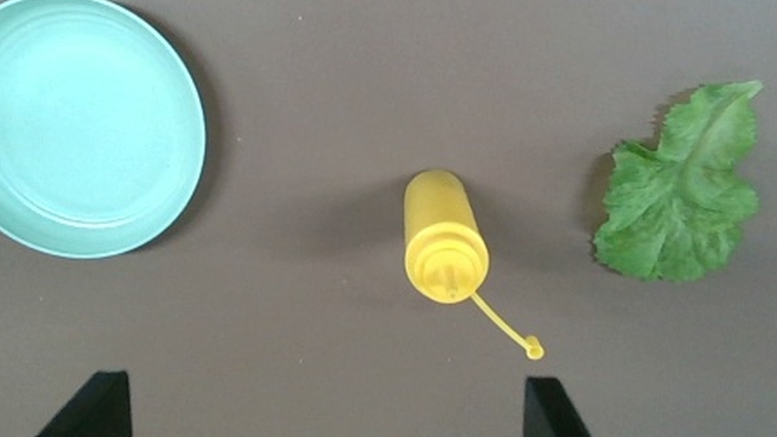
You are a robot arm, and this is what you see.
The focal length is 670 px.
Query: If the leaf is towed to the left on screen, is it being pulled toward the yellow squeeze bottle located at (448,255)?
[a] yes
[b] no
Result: a
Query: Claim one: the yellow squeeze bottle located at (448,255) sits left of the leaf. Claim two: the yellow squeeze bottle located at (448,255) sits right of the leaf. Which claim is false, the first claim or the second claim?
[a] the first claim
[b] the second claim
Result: b
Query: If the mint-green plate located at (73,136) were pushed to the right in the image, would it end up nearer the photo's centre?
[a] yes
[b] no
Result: a
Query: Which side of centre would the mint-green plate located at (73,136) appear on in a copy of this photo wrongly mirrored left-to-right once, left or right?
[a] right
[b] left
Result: a
